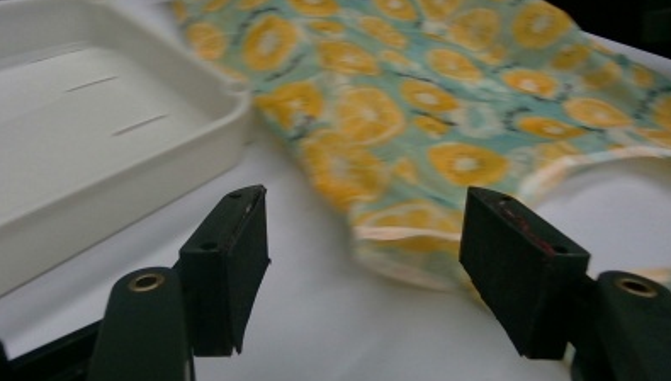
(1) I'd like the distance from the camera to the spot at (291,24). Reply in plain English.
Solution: 10.8 inches.
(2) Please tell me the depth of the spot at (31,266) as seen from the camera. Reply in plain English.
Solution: I'd say 5.9 inches.
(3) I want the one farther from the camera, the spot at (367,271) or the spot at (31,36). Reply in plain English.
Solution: The spot at (31,36) lies farther out.
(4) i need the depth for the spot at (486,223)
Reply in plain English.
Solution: It's 3.6 inches away.
